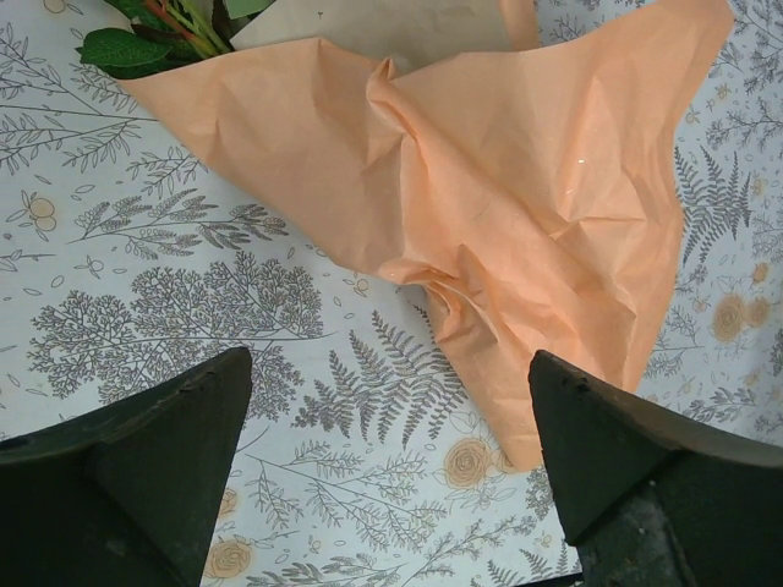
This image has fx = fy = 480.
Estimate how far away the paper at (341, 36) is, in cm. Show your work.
True size ~ 12.2 cm
Edges: (236, 36), (508, 36)
Size in pixels = 508 - 236 = 272 px
Distance from the camera = focal length * true size / size in pixels = 480 * 12.2 / 272 = 21.5 cm
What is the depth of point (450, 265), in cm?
26.0
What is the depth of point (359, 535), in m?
0.330
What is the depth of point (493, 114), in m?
0.195
